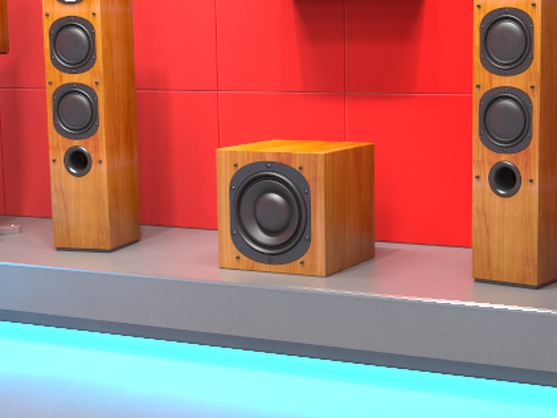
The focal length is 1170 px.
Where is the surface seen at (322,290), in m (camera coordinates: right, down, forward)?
(0.12, 0.22, 3.19)

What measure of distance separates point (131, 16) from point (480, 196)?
1.41 m

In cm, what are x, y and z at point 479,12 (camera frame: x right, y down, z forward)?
(54, -53, 315)

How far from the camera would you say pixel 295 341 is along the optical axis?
324 centimetres

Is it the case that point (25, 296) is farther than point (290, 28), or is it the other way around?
point (290, 28)

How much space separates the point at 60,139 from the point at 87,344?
67 cm

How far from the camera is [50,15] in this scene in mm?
3788

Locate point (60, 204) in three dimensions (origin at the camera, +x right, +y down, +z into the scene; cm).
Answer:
(-71, -1, 387)

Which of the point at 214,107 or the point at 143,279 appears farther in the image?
the point at 214,107

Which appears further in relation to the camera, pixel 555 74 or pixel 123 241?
pixel 123 241

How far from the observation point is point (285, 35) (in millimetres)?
4026

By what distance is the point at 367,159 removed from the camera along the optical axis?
3.58 m

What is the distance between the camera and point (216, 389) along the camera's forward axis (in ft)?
10.4

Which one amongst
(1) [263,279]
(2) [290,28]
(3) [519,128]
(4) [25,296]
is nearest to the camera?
(3) [519,128]

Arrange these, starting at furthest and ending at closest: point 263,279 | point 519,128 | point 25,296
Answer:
point 25,296 > point 263,279 > point 519,128

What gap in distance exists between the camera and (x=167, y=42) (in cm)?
426

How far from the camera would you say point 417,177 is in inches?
152

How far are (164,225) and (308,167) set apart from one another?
3.78 feet

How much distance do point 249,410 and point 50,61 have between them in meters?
1.44

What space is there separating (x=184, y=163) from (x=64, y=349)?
0.95 m

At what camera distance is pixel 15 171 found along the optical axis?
4.68m

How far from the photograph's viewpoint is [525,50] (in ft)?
10.1

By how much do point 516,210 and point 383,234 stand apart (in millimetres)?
849
